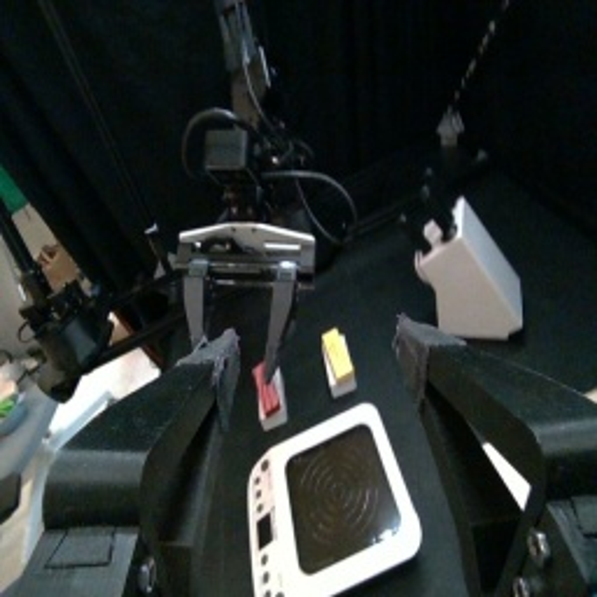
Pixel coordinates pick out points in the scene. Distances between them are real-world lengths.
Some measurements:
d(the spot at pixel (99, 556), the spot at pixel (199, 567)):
4.0cm
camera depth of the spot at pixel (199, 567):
10.1cm
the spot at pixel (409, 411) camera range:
46.4cm
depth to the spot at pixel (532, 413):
7.7cm
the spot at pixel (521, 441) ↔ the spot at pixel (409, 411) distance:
40.9cm
